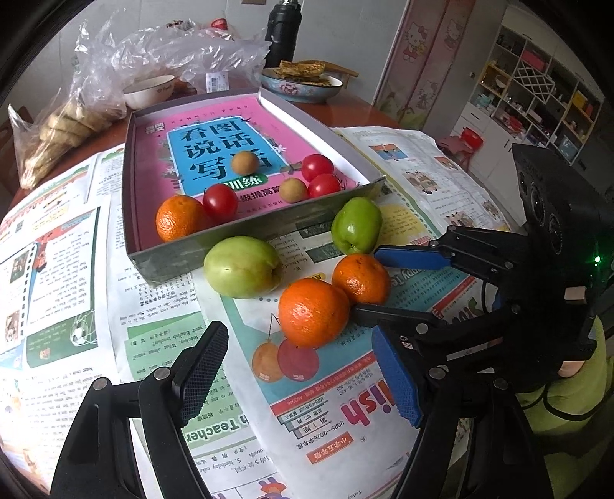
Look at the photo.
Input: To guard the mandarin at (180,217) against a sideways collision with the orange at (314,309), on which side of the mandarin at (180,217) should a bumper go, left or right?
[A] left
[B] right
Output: B
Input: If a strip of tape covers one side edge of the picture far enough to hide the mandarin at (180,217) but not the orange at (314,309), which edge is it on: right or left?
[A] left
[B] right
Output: A
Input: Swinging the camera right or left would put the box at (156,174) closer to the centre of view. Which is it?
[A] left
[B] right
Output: A
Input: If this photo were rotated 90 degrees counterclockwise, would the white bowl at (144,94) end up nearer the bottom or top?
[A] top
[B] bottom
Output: B
